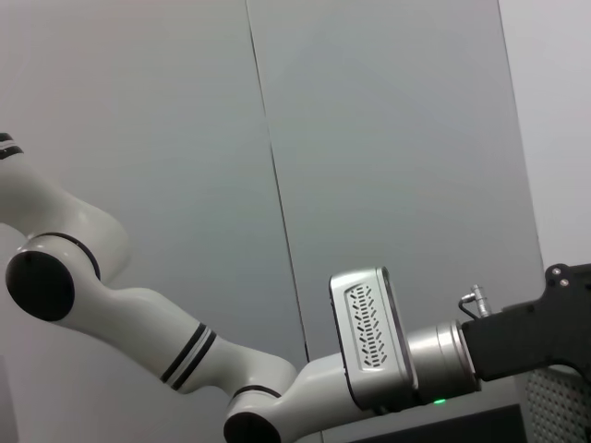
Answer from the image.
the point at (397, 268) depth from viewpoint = 86 centimetres
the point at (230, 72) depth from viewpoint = 85 centimetres
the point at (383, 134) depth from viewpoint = 87 centimetres
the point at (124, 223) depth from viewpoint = 83 centimetres
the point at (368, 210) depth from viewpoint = 86 centimetres
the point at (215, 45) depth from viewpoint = 85 centimetres
